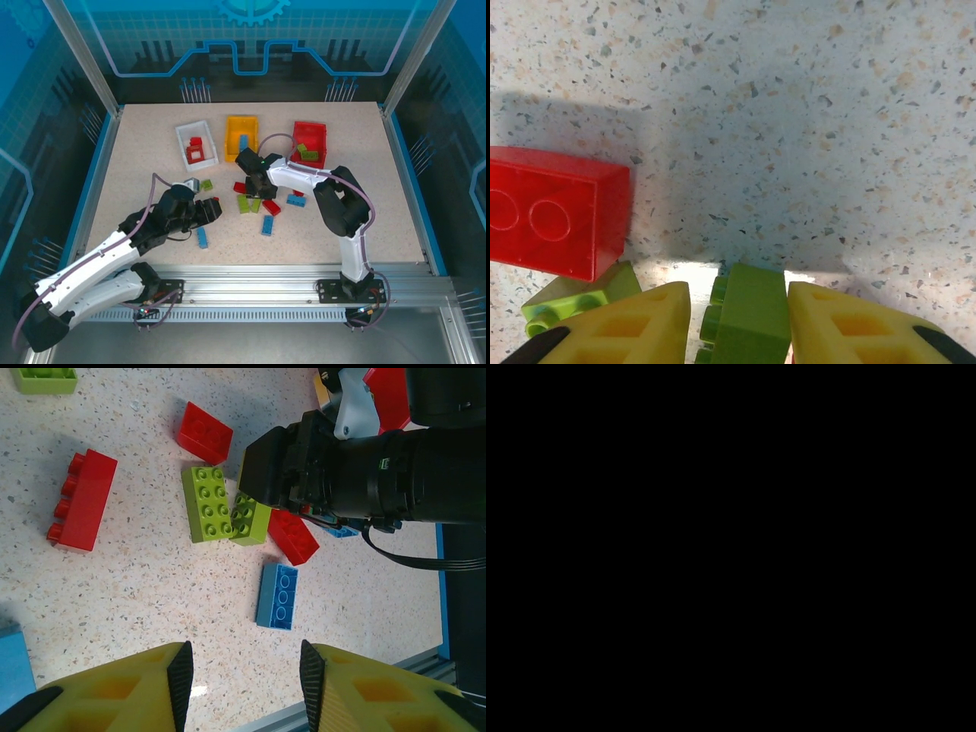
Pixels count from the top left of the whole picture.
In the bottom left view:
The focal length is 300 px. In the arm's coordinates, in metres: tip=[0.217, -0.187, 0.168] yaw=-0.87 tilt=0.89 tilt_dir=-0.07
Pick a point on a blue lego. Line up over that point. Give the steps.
Blue lego: pixel (277, 595)
Going straight down, the gripper lands at: (106, 616)
Error right in the image ≈ 0.155 m
Error up in the image ≈ 0.013 m
Image right, in the arm's axes = (cos(yaw), sin(yaw)) = (cos(-0.87), sin(-0.87)) = (0.645, -0.764)
Image up, in the arm's axes = (-sin(yaw), cos(yaw)) = (0.764, 0.645)
Move = error right * image right + error up * image up = 0.155 * (0.645, -0.764) + 0.013 * (0.764, 0.645) = (0.110, -0.110) m
New position = tip + move = (0.217, -0.187) + (0.110, -0.110) = (0.327, -0.297) m
Distance to move = sqrt(0.110^2 + (-0.110)^2) = 0.156 m
Lined up before moving (within 0.02 m)? 0.156 >= 0.02, so no
